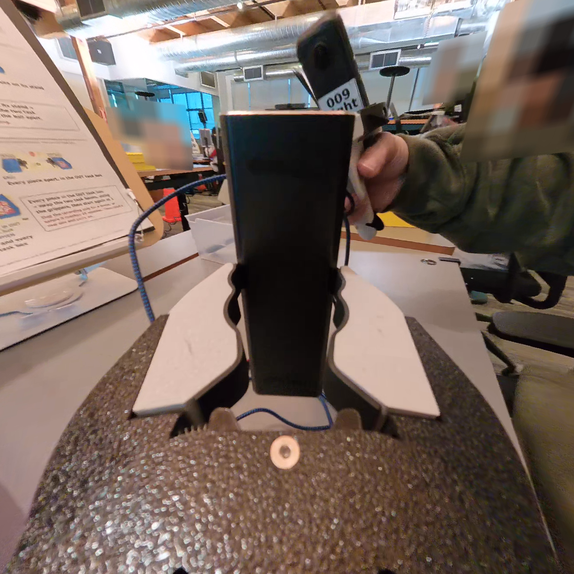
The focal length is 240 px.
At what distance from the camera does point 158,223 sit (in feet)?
1.469

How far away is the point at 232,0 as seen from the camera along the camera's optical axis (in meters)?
3.075

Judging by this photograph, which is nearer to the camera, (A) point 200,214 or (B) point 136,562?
(B) point 136,562

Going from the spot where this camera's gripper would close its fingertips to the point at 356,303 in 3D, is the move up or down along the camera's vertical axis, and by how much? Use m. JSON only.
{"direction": "down", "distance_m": 0.017}

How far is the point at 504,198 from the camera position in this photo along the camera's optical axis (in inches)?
10.47

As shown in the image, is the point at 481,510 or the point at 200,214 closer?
the point at 481,510

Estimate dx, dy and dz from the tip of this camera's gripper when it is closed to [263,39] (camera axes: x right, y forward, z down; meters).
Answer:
(-0.475, 4.740, -5.005)

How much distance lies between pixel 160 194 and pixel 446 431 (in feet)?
15.065

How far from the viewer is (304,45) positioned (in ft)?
0.729

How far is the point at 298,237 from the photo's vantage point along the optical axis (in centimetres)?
11.0

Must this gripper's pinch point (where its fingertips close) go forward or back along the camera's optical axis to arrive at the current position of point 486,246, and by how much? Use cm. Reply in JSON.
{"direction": "forward", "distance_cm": 16.8}

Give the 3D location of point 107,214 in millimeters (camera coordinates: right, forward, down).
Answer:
(-280, 376, -114)

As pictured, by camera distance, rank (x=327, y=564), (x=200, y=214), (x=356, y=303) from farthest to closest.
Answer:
(x=200, y=214) > (x=356, y=303) > (x=327, y=564)

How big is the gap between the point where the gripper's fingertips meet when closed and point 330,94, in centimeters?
21.6

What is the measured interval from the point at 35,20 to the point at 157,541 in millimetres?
8478

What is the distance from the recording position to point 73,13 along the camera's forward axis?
3873 mm

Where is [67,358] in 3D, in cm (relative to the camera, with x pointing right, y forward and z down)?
(-27.9, 30.6, 9.1)

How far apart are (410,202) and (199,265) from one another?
1.446 ft

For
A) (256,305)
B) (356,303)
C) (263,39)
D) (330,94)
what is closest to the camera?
(356,303)

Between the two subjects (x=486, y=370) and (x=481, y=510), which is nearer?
(x=481, y=510)

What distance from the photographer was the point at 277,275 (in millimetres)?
121

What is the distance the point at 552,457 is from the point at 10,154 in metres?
0.657

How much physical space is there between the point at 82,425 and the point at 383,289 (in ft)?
1.565

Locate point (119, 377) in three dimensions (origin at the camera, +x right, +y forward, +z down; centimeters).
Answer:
(-4.7, 6.8, 2.5)

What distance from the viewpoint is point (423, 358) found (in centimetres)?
7.4

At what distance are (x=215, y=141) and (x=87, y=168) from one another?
12.539ft

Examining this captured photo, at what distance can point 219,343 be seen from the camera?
79 millimetres
